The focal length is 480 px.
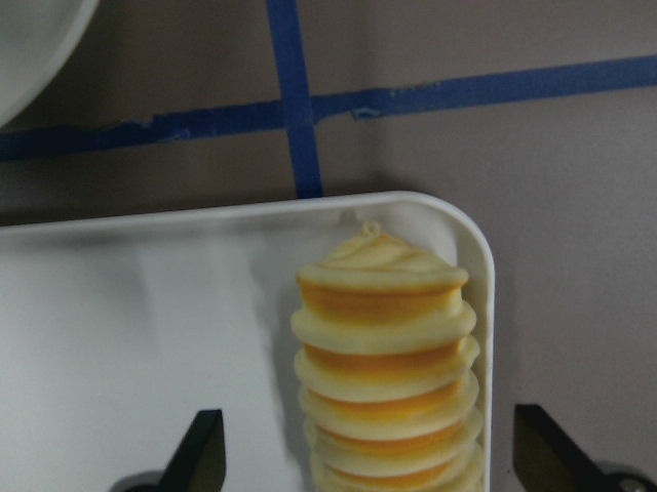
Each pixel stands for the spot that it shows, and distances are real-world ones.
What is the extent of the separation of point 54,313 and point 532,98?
7.86 inches

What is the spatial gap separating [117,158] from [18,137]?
0.04 metres

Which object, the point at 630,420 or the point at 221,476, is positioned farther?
the point at 630,420

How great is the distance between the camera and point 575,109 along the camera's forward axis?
16.0 cm

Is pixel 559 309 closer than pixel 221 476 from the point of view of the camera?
No

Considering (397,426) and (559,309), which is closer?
(397,426)

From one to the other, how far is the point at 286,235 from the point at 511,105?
0.298 feet

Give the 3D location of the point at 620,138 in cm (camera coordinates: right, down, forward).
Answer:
(9.9, -3.7, 16.3)

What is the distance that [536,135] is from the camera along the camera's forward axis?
0.16m

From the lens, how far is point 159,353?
200mm

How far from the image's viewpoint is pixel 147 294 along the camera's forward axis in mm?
191

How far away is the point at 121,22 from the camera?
0.16 m

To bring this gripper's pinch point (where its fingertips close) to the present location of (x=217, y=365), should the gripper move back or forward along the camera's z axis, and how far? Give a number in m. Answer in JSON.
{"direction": "forward", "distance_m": 0.041}

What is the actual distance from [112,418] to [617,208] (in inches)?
8.86

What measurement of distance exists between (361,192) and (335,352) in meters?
0.06

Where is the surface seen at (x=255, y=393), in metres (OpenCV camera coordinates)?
(-0.033, 0.063, 0.206)

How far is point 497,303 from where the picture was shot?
0.613 ft

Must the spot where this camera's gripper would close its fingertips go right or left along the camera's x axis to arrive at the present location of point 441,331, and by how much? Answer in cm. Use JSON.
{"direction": "right", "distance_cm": 2.3}

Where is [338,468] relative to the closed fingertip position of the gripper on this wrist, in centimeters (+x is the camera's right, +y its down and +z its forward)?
(-0.9, 2.1, 0.9)

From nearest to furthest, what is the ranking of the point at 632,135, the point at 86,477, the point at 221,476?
the point at 221,476, the point at 632,135, the point at 86,477

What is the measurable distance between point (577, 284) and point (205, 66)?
0.516 feet

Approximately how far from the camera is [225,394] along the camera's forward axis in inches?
8.13

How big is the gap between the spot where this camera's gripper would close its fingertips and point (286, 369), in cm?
5.1

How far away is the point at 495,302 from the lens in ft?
0.61

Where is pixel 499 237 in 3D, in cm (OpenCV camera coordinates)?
(6.3, -0.3, 17.7)

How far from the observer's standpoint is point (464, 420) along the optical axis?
16.5cm

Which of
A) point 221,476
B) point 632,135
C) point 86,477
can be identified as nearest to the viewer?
point 221,476
